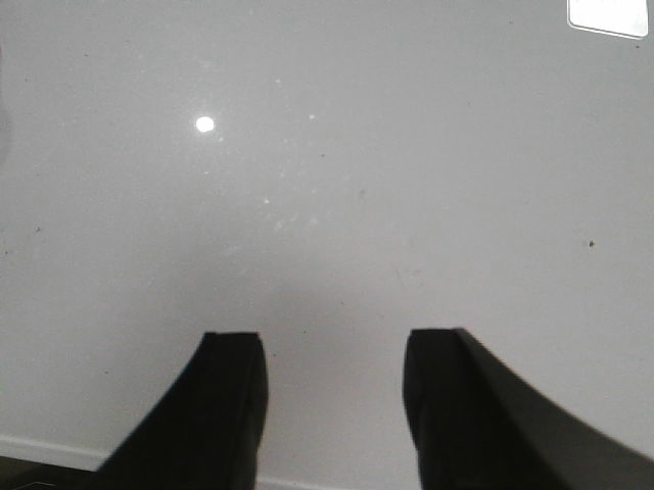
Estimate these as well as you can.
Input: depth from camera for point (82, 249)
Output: 306 millimeters
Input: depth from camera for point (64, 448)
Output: 267 millimeters
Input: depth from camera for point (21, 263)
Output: 301 millimeters
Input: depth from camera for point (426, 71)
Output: 367 millimeters
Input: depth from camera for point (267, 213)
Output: 321 millimeters
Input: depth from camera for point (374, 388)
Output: 288 millimeters
